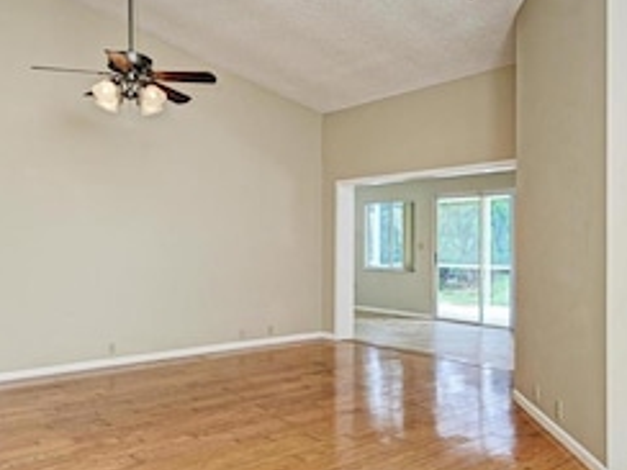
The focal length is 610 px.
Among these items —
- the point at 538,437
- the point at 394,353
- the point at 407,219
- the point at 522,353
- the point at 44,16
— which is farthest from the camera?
the point at 407,219

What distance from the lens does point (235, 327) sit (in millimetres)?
7113

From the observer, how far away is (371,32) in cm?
563

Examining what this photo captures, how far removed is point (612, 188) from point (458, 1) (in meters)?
2.33

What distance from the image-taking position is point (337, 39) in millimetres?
5910

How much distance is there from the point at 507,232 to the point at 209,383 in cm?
543

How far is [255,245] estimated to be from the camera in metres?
7.32

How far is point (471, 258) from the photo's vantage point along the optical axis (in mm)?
9520

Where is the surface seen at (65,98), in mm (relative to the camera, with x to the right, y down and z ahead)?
(-2374, -1301, 5895)

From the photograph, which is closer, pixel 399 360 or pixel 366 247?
pixel 399 360

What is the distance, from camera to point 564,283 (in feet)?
12.6

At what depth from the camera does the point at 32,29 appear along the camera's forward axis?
5730 mm

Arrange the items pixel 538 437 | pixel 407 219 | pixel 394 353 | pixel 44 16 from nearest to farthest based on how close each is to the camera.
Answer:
1. pixel 538 437
2. pixel 44 16
3. pixel 394 353
4. pixel 407 219

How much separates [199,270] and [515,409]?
12.1 ft

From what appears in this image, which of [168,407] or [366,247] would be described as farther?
[366,247]

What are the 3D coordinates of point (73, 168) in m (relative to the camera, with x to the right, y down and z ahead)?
(-2.33, -0.64, 5.97)

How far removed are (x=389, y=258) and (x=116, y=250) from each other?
18.0ft

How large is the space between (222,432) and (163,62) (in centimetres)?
410

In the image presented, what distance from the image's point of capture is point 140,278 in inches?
252

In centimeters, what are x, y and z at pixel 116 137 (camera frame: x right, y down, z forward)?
(-199, -99, 624)

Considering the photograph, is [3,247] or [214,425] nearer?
[214,425]

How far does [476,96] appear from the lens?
6.07m

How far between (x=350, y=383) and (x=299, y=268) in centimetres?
244
